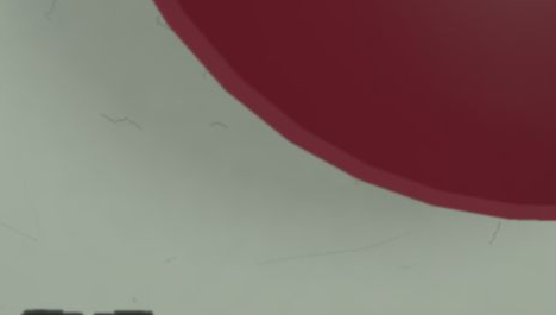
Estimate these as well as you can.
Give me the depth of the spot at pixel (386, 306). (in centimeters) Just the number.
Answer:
22.5
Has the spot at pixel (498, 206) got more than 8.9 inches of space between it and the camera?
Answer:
no
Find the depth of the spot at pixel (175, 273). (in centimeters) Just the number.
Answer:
21.6
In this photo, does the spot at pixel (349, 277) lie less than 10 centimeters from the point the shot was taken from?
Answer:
no
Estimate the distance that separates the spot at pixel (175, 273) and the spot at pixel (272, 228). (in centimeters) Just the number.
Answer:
2.5
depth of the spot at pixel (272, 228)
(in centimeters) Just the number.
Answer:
21.1
